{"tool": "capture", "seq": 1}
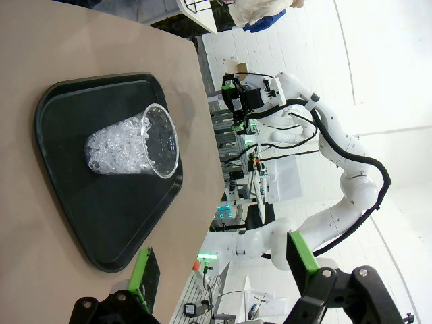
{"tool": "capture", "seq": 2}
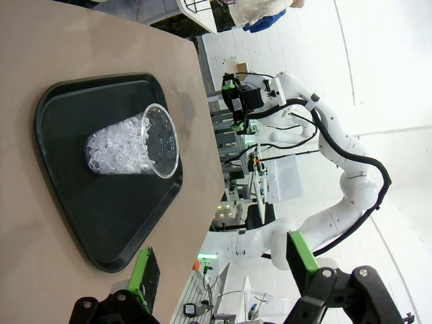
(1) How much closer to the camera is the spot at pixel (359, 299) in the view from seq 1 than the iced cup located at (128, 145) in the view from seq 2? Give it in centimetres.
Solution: 17.5 centimetres
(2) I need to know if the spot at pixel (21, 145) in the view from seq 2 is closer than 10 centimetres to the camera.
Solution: no
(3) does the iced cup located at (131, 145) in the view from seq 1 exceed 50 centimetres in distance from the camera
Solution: no
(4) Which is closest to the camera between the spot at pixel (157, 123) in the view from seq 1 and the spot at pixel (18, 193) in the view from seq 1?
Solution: the spot at pixel (18, 193) in the view from seq 1
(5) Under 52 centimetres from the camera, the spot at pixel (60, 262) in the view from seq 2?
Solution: yes
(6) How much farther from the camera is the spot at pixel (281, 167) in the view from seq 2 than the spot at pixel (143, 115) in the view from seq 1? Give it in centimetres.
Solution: 239.6 centimetres
